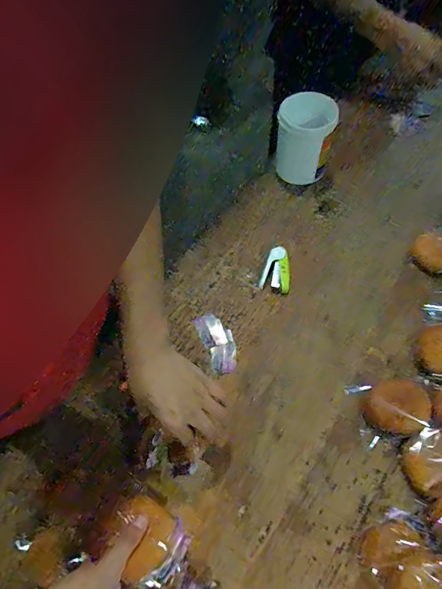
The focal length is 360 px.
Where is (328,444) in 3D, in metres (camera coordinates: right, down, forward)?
(0.159, 0.222, 0.514)

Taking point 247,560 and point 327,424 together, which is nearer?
point 247,560

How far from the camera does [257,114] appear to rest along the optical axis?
23.65 inches

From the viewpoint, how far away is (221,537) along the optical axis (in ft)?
1.521

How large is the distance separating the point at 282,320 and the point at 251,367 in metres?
0.099

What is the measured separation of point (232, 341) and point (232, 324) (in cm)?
3.1

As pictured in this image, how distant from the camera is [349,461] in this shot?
0.500m

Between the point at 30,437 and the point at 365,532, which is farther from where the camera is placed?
the point at 365,532

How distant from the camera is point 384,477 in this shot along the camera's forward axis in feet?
1.596

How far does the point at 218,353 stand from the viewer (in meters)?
0.595

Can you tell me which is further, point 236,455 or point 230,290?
point 230,290

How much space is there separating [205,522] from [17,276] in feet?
1.283

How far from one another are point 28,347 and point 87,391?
0.260 ft

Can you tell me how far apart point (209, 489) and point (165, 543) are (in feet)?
0.461

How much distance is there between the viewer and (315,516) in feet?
1.541

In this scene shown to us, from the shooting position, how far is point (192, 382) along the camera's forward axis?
16.41 inches

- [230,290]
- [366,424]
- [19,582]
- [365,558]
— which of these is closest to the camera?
[19,582]

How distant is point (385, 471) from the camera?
489 mm

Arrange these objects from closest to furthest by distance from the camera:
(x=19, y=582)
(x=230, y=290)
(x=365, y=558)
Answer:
(x=19, y=582) < (x=365, y=558) < (x=230, y=290)

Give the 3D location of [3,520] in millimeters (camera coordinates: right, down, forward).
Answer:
(-219, 229, 355)

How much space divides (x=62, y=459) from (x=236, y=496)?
24.1 cm

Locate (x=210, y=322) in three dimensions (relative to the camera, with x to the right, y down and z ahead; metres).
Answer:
(-0.017, 0.049, 0.615)

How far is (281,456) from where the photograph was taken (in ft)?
1.670
